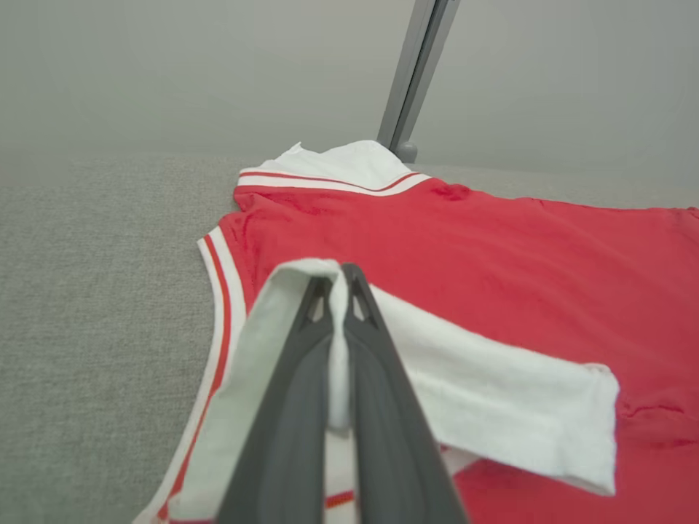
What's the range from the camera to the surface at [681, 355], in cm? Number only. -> 21.4
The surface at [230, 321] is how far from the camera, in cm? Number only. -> 17.4
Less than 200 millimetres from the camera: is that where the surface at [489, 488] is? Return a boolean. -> True
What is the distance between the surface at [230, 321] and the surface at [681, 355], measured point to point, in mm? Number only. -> 268
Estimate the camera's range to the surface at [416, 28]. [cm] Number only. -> 48.8
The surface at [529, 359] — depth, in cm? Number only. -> 12.3
